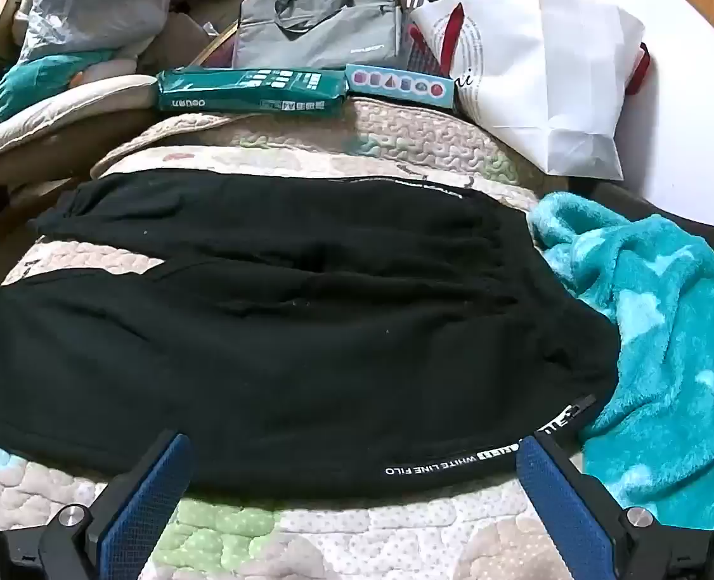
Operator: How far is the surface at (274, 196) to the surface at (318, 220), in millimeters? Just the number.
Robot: 56
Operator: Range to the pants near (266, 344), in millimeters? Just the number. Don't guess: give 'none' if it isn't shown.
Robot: 241
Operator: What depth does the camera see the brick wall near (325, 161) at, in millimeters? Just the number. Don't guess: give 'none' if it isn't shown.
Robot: none
